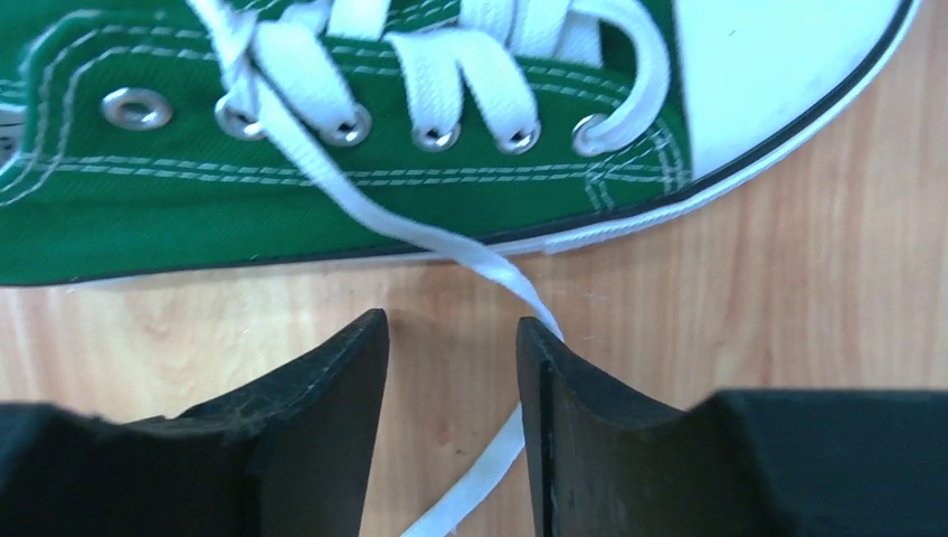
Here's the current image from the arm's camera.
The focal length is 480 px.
Prompt: The sneaker @ (524,125) within 5 cm of the fingers' ends?
Response: nope

